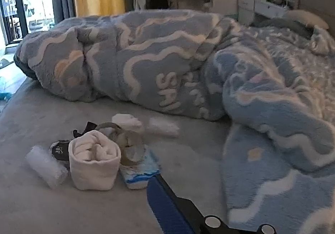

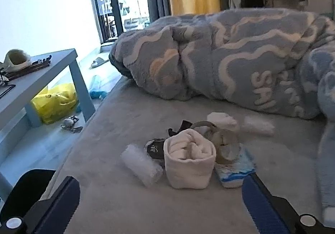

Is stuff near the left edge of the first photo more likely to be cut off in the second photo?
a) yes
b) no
b)
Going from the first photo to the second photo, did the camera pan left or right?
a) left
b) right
a)
